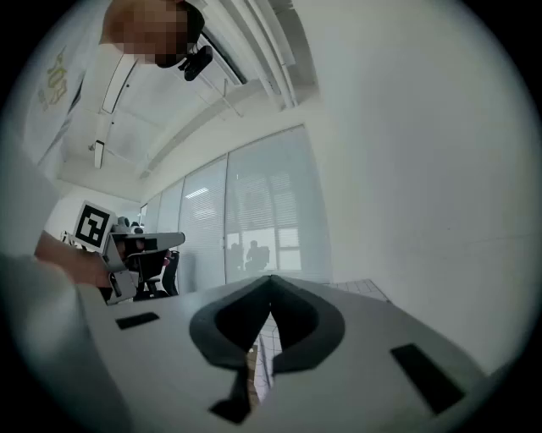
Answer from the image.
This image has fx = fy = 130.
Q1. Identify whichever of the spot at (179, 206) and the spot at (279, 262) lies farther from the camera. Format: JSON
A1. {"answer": "spot at (179, 206)"}

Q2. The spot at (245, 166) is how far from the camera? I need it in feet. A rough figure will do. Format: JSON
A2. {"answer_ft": 5}

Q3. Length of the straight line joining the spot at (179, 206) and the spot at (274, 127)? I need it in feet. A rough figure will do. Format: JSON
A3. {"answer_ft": 6}

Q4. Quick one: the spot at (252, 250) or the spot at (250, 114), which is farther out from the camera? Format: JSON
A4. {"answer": "spot at (250, 114)"}

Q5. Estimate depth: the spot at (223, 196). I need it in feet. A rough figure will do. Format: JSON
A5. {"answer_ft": 5}

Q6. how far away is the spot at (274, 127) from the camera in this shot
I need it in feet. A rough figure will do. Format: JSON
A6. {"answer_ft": 4}

